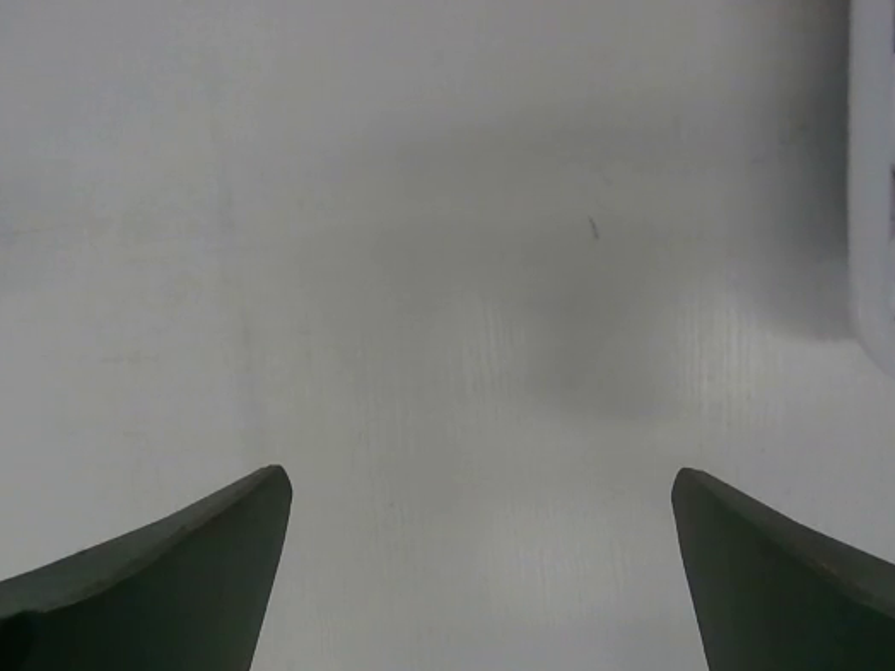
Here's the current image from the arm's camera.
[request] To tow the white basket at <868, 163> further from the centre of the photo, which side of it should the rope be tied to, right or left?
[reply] right
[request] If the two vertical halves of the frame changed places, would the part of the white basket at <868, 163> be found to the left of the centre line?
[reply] yes
